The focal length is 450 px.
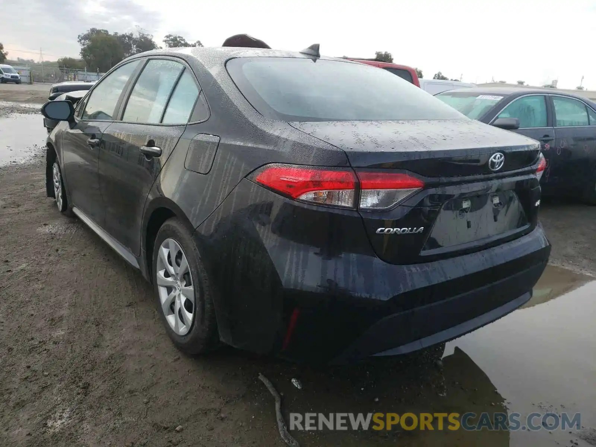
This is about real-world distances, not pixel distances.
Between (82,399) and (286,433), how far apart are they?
986 millimetres

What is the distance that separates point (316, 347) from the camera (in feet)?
6.01

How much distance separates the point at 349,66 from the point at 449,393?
2.06 metres

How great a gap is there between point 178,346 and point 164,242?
574 mm

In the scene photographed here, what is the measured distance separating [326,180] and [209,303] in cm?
89

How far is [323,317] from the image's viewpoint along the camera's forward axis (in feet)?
5.80

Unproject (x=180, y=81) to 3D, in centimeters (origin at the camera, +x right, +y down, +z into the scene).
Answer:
(-70, -84, 268)

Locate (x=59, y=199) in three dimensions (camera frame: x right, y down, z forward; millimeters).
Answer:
(-2477, -249, 4688)

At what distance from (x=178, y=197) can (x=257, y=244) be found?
0.66m

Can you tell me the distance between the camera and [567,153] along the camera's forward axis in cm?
582

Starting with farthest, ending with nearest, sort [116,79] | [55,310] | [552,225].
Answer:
[552,225] → [116,79] → [55,310]

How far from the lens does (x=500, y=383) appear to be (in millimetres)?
2438

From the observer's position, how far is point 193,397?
221cm

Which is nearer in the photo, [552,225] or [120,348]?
[120,348]

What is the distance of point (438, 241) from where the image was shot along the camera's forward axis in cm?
190

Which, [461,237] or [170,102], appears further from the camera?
[170,102]

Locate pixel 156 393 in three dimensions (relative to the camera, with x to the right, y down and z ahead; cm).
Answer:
(-70, 83, 222)

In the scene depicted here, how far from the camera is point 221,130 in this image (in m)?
2.18

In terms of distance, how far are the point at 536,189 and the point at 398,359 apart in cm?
119

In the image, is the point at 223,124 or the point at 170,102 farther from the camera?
the point at 170,102

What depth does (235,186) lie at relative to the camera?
1983 millimetres

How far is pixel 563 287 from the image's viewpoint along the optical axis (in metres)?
3.75

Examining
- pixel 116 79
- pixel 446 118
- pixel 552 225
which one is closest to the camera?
pixel 446 118
